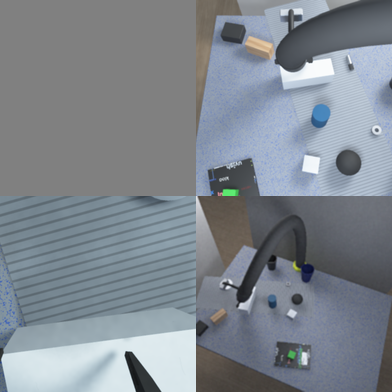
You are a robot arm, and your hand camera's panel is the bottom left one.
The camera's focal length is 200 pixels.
Please report the distance between the lens and the block seen at [100, 363]. Give it in cm. Return JSON. -> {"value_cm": 14.2}
am i right that the spot at pixel [10, 350] is further from camera than the spot at pixel [28, 222]
Return JSON. -> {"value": false}
distance from camera to the spot at pixel [71, 346] in cm? Return JSON. -> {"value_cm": 13.6}
